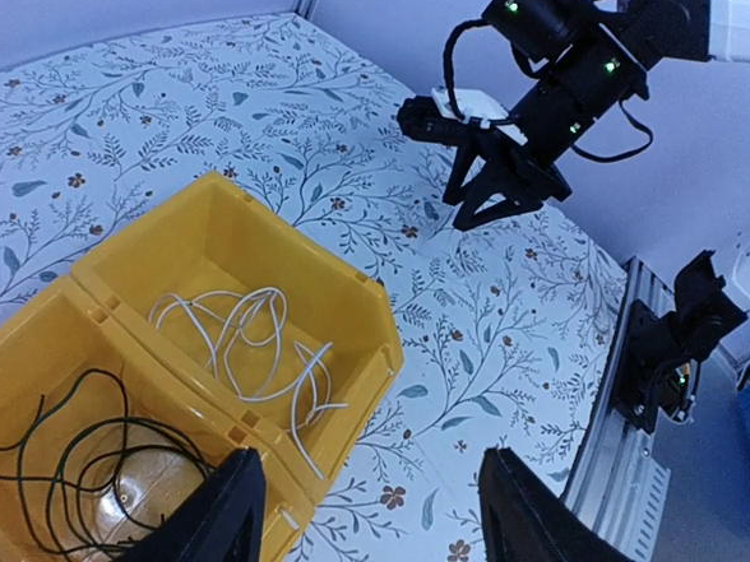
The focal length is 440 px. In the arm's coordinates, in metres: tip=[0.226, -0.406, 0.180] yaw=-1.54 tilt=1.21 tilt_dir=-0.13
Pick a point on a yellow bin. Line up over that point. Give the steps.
Yellow bin: at (212, 237)
Spot straight below the gripper: (255, 524)
Gap right in the picture ≈ -0.062 m
Gap up in the picture ≈ 0.182 m
Picture right, in the arm's axes = (cos(yaw), sin(yaw)) = (cos(-1.54), sin(-1.54)) = (0.031, -1.000)
Picture up, in the arm's axes = (-sin(yaw), cos(yaw)) = (1.000, 0.031)
Move = gap right × picture right + gap up × picture up = -0.062 × (0.031, -1.000) + 0.182 × (1.000, 0.031) = (0.180, 0.068) m
Goal = tip + move = (0.226, -0.406) + (0.180, 0.068) = (0.406, -0.338) m
Length of the move = √(0.180² + 0.068²) = 0.192 m
Lined up before moving (within 0.02 m)? 0.192 ≥ 0.02, so no
